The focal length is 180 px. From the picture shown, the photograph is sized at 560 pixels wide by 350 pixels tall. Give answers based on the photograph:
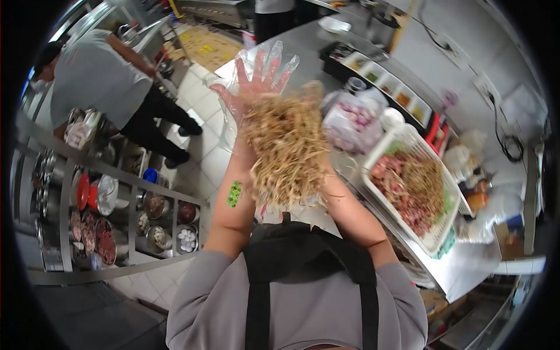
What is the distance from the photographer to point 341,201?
304mm

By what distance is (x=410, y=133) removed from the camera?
1.422 ft

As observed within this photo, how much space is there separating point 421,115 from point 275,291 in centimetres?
72.3

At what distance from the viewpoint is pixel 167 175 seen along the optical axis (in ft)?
4.476

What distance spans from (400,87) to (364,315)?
0.705 meters

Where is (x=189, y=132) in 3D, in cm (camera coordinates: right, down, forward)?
(-83.6, -42.0, 140.3)

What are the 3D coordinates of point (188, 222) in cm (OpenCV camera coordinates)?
(-65.4, 29.7, 109.2)

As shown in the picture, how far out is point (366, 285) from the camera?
8.12 inches

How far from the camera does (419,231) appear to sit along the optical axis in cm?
40.1

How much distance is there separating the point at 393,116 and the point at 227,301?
64.1 centimetres

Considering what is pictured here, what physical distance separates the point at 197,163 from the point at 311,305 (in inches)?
57.69

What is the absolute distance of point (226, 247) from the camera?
0.917 ft

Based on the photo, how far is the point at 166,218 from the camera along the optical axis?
83.2 centimetres

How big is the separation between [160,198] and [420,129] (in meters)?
1.208

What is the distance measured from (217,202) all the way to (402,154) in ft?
1.732

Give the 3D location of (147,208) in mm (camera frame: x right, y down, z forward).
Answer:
(-720, 153, 742)

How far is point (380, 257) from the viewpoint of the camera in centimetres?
28.2

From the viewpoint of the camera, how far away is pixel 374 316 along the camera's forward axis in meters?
0.155
